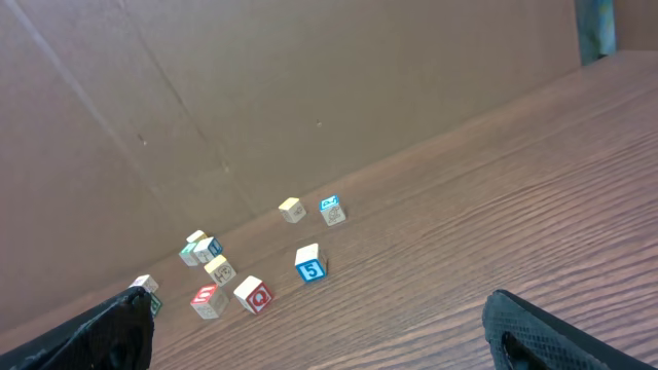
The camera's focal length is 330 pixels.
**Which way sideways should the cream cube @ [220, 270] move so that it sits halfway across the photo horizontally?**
right

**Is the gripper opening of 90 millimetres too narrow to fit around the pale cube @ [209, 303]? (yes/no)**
no

